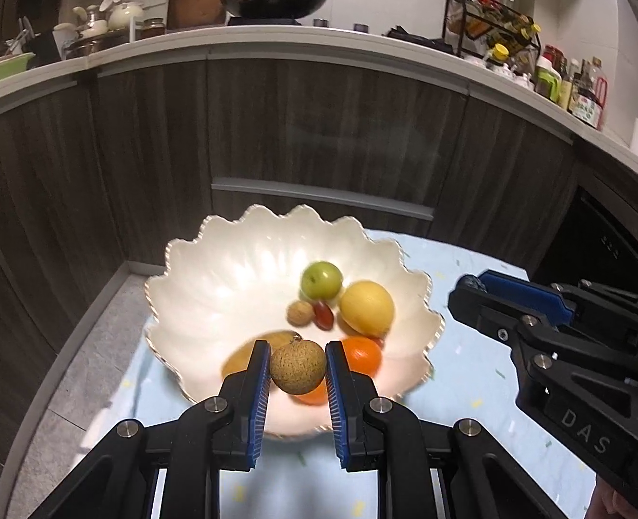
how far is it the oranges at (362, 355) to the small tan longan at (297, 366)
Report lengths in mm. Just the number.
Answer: 157
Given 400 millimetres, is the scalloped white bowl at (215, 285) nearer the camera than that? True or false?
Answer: True.
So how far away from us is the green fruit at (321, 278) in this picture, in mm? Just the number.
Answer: 314
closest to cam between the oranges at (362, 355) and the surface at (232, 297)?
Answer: oranges at (362, 355)
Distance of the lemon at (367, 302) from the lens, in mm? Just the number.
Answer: 289
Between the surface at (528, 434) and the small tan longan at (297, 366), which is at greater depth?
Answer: surface at (528, 434)
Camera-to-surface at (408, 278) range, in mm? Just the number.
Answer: 323
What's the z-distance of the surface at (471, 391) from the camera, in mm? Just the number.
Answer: 272
